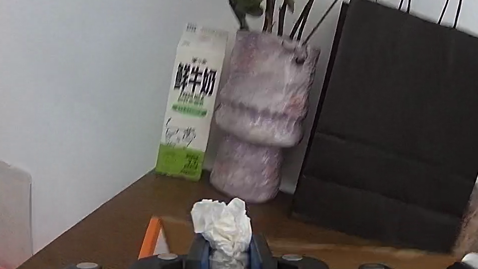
how far between the white tissue at (224, 225) and the milk carton at (202, 48)

43.7 cm.

Tell me how wide the milk carton is.

7.0 cm.

How long is the milk carton from one end to the other?

23.0 cm.

